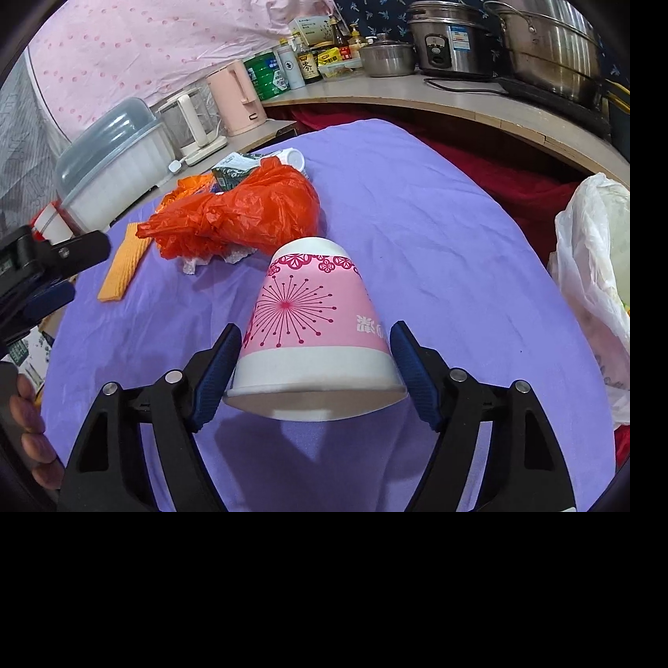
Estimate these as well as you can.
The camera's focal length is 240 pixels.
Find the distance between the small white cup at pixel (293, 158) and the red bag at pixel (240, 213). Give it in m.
0.111 m
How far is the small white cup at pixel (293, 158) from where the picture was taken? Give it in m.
0.234 m
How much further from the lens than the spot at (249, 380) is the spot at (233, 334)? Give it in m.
0.022 m
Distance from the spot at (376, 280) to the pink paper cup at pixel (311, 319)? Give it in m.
0.080 m
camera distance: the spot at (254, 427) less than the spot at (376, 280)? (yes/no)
yes
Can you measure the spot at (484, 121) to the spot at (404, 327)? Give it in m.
0.348 m
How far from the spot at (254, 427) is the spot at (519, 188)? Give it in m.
0.474 m
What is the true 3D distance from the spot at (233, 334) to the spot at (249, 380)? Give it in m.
0.027 m
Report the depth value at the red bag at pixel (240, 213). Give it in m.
0.157 m
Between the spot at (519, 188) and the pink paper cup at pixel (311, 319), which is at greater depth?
the spot at (519, 188)
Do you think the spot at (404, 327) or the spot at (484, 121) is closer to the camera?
the spot at (404, 327)
